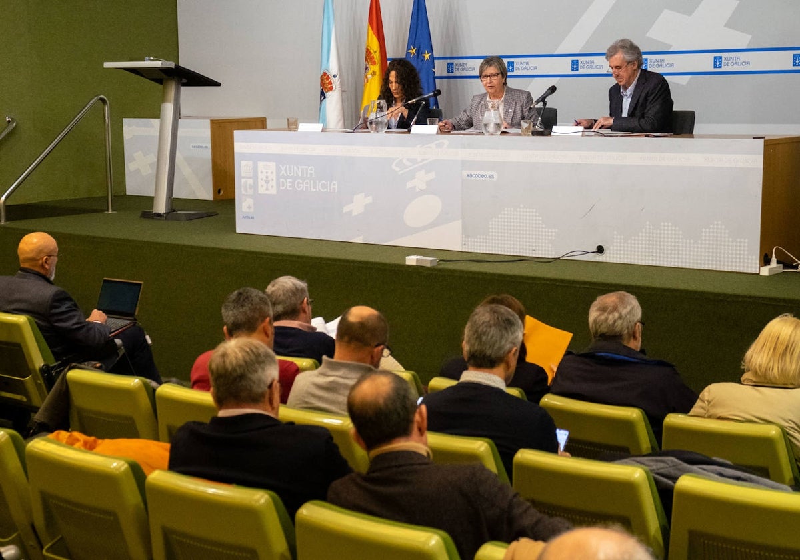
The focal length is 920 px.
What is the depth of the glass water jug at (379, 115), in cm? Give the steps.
Opposite edges: (377, 99), (378, 132)
Real span ≈ 19.4 cm
Span in the image = √((378 - 377)² + (132 - 99)²) = 33 px
Depth = focal length · real span / span in the image = 920 · 19.4 / 33 = 540.8 cm
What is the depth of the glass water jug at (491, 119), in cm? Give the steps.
Opposite edges: (489, 99), (489, 135)
Real span ≈ 20.1 cm
Span in the image = 135 - 99 = 36 px
Depth = focal length · real span / span in the image = 920 · 20.1 / 36 = 513.7 cm
